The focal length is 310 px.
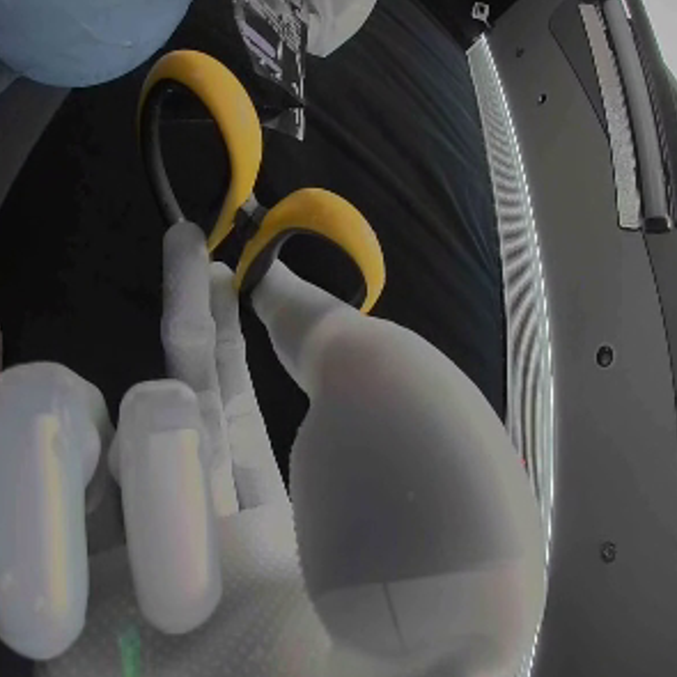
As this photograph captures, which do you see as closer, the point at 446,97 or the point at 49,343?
the point at 49,343

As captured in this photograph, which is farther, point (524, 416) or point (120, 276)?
point (524, 416)

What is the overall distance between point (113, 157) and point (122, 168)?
0.037 meters

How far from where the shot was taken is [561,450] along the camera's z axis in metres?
1.205

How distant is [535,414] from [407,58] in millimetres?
1658

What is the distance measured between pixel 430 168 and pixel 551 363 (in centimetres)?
93.8

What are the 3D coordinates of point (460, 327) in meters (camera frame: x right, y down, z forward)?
(0.522, -0.042, 1.281)

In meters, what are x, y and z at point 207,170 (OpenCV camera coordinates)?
(-0.320, -0.345, 0.693)

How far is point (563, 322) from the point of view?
131.5 cm

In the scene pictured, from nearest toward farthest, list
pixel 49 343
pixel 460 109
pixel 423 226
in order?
pixel 49 343 → pixel 423 226 → pixel 460 109

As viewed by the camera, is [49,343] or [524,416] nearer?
[49,343]

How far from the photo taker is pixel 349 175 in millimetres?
1017

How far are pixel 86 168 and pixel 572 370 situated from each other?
186.4cm

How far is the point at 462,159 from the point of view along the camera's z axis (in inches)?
62.27

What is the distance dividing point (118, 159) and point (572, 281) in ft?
6.010

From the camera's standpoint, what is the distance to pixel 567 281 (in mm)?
1330

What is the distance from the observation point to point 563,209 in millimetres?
1396

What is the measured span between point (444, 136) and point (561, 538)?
1.673m

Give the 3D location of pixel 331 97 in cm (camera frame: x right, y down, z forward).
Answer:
(-0.7, -73.1, 104.8)

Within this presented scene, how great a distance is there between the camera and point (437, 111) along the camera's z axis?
1.540 m

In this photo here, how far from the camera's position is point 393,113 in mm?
1270

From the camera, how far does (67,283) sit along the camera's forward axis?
0.463 metres

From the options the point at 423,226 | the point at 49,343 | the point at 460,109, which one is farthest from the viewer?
the point at 460,109
